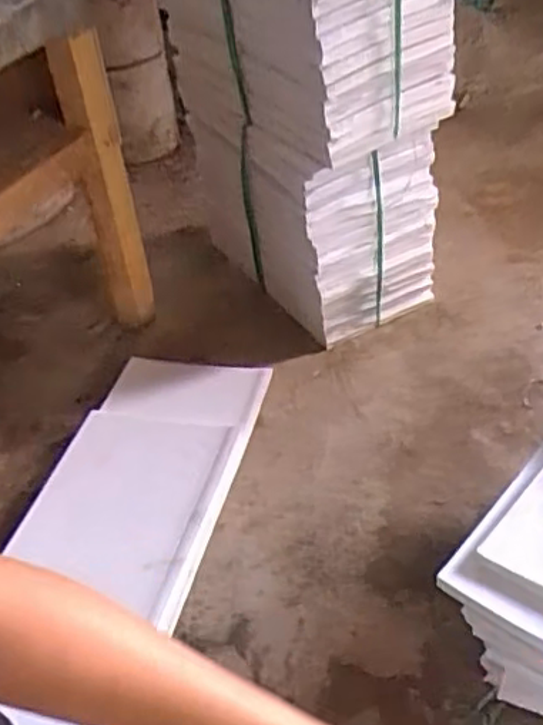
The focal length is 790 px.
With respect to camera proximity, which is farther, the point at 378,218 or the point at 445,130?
the point at 445,130

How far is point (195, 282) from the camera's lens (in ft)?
3.406

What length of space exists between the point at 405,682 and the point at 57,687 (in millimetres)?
327

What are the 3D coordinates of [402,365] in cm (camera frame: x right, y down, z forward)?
(14.7, 0.4, 87.7)

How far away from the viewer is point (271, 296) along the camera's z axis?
0.936m

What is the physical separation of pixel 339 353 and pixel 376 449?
0.509 feet

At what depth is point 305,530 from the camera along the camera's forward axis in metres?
0.721

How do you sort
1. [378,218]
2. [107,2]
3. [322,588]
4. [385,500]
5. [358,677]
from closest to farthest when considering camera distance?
[358,677]
[322,588]
[385,500]
[378,218]
[107,2]

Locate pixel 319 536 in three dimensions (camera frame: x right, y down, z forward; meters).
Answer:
(0.045, 0.160, 0.713)

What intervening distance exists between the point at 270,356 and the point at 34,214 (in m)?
0.472

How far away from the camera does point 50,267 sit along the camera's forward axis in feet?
3.602

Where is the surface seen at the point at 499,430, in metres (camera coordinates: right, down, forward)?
(0.234, 0.070, 0.793)

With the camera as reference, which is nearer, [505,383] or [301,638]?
[301,638]

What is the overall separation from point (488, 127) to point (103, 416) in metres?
0.830

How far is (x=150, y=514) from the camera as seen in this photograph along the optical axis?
2.539ft

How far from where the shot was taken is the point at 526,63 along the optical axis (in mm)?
1415

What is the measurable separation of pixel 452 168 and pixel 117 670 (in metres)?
0.978

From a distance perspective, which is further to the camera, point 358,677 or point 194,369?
point 194,369

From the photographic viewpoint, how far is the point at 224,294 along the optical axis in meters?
0.995

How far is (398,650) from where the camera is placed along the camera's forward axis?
608 mm

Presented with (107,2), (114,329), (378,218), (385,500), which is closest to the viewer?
(385,500)

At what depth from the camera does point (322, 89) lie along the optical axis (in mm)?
701

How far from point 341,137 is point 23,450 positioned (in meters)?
0.449
